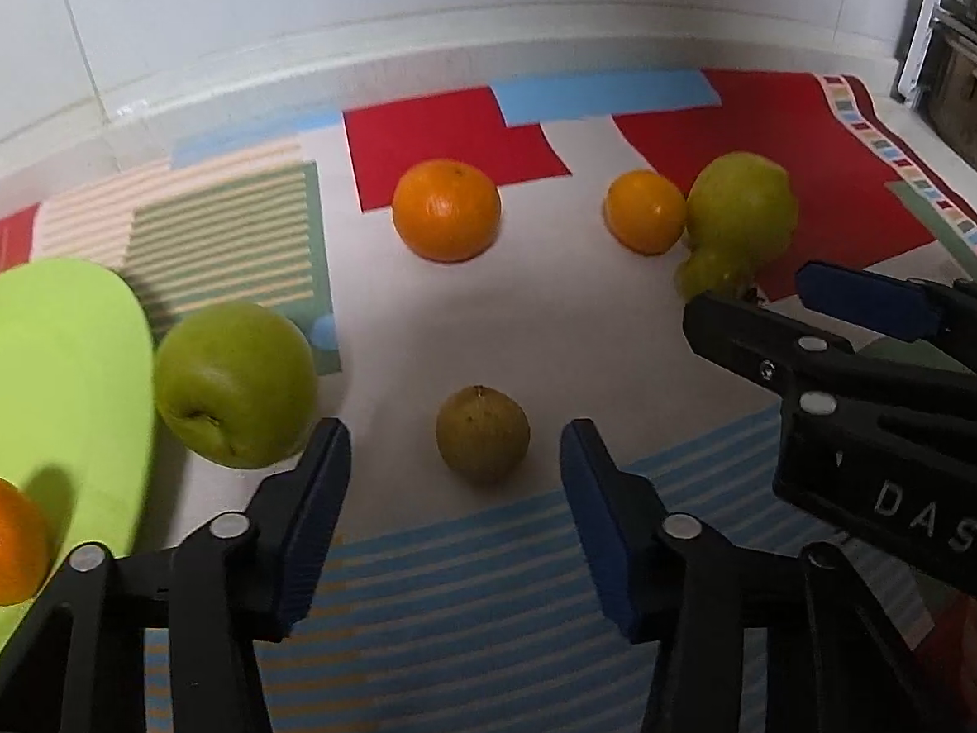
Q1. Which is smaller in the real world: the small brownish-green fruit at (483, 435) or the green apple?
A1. small brownish-green fruit

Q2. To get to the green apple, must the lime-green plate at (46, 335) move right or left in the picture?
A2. right

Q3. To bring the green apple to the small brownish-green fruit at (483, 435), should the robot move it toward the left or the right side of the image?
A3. right

